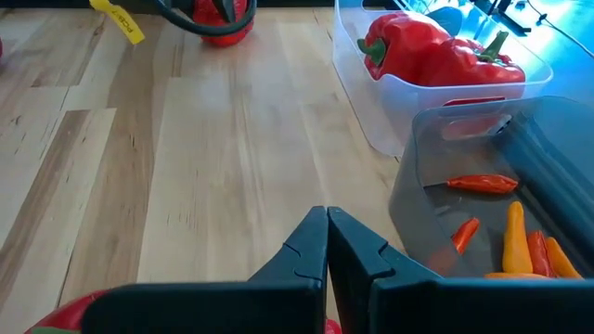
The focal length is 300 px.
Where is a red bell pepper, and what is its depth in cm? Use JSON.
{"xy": [405, 35], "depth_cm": 27.1}
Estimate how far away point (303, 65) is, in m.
0.362
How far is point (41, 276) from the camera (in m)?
0.188
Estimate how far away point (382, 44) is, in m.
0.284
